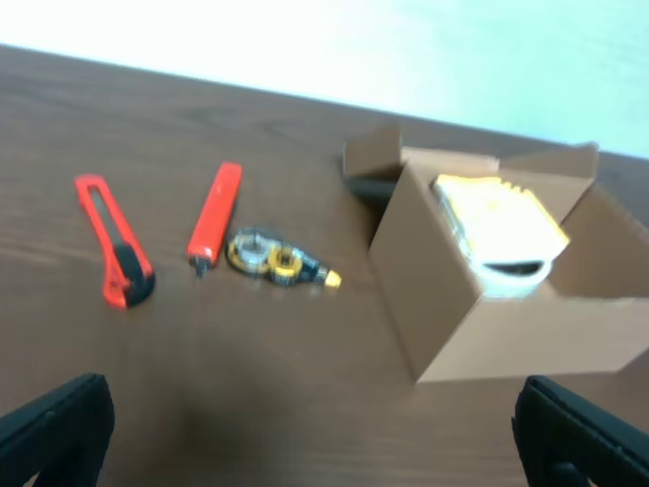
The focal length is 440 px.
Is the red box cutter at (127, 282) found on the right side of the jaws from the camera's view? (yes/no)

No.

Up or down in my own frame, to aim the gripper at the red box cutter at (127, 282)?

Move down.

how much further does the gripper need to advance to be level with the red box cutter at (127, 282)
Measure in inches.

Close to 7.6 inches.

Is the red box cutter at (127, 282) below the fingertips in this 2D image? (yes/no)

No.

